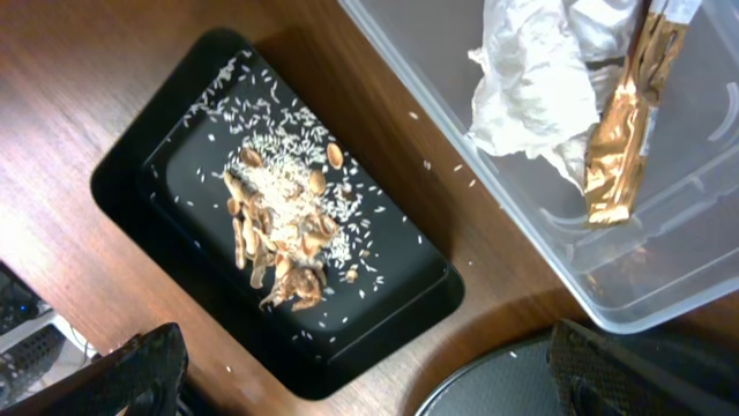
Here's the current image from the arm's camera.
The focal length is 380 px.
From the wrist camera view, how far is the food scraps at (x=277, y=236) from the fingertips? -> 24.1 cm, roughly.
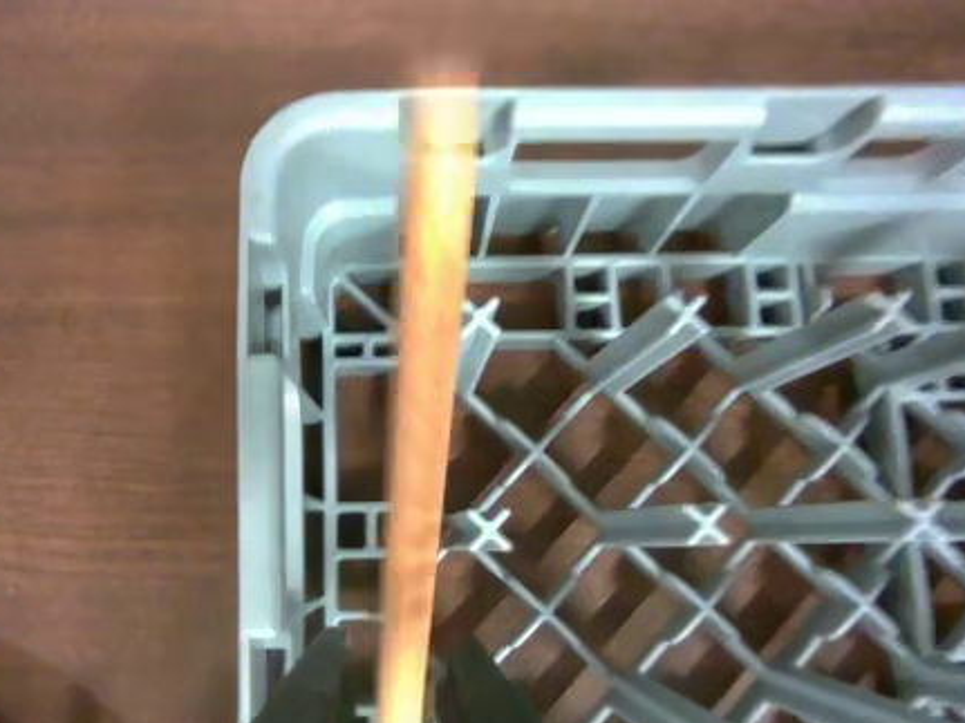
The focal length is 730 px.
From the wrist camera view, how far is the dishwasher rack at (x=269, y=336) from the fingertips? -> 10.9 cm, roughly.
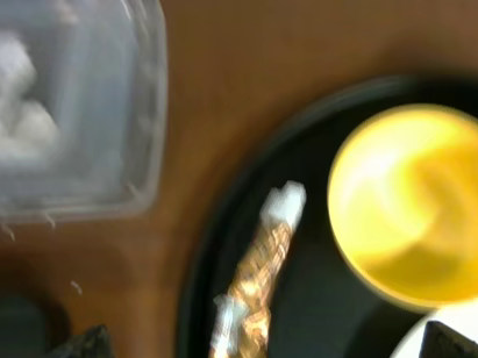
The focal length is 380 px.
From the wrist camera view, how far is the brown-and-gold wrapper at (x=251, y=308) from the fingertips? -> 14.2 cm, roughly.
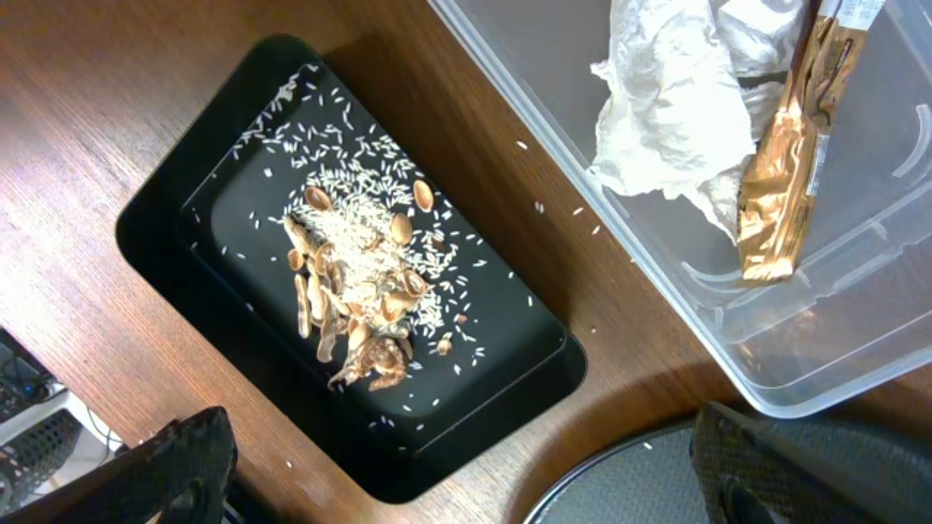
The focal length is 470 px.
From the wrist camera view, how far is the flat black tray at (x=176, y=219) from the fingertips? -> 32.2 cm, roughly.
